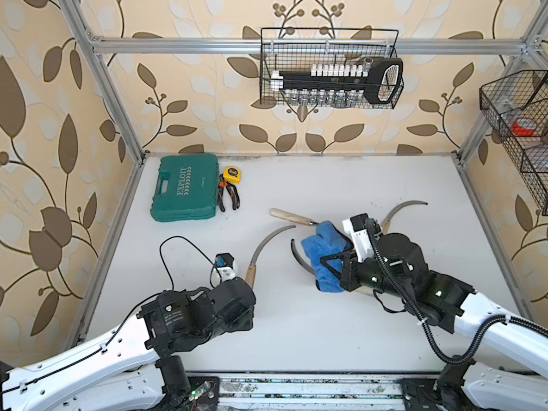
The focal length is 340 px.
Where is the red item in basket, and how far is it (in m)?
(517, 130), 0.829 m
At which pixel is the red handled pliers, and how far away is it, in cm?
(222, 183), 113.4 cm
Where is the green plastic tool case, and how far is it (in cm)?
(186, 186), 107.5 cm
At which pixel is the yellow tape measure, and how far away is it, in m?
(232, 174), 1.147 m
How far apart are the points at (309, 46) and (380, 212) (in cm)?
54.2
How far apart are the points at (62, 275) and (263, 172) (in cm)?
65.9
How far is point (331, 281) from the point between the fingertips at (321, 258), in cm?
5.5
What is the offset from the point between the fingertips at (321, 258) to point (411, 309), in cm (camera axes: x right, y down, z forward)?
12.1, 4.3, -20.0
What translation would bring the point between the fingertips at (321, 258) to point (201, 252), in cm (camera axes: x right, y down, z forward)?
-24.4, -3.1, -9.9
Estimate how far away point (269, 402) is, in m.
0.747
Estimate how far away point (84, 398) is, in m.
0.531
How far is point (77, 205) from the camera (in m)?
0.926
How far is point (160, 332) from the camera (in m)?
0.482
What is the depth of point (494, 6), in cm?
87.0
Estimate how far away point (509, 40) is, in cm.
93.0
